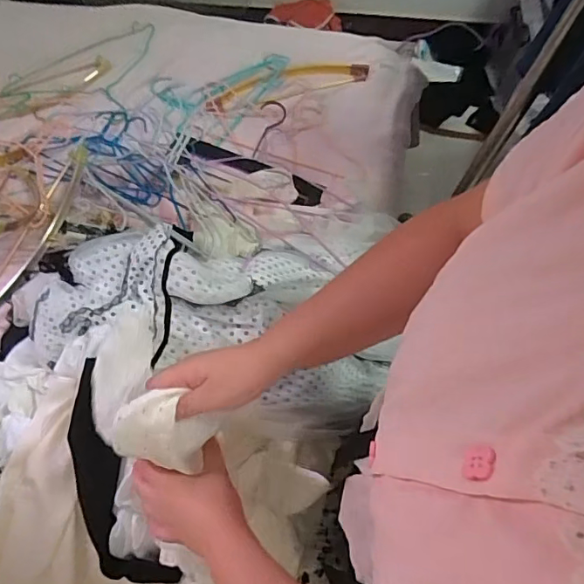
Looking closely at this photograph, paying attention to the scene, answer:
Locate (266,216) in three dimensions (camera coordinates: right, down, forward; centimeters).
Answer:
(-5.2, -14.3, 95.5)

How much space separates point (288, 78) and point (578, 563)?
3.556 feet

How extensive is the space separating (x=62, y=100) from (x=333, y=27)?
938 millimetres

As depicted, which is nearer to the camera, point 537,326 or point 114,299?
point 537,326

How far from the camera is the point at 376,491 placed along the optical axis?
0.954 feet

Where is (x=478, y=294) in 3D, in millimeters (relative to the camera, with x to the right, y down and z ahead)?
(94, 1, 274)

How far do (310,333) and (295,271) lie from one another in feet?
1.112

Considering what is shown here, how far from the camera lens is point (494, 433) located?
23.6 cm

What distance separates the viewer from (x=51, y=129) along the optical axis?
1.028 m

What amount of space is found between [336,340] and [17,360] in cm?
56.1

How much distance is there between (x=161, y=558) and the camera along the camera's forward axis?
52.8 cm

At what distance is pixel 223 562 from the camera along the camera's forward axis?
394 millimetres

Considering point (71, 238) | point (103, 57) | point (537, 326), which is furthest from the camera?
point (103, 57)

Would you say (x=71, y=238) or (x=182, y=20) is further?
(x=182, y=20)

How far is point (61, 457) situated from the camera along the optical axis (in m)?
0.638

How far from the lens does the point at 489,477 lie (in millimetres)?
229

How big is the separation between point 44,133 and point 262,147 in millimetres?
465

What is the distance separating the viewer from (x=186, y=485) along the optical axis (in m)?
0.451

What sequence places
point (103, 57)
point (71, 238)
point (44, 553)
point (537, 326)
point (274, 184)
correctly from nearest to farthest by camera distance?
point (537, 326) < point (44, 553) < point (71, 238) < point (274, 184) < point (103, 57)

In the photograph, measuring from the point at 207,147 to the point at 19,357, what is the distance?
0.549m

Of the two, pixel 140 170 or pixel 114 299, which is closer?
pixel 114 299

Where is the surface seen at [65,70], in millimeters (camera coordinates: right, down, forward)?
(-505, -493, 1069)

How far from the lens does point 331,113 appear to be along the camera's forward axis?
3.560 feet
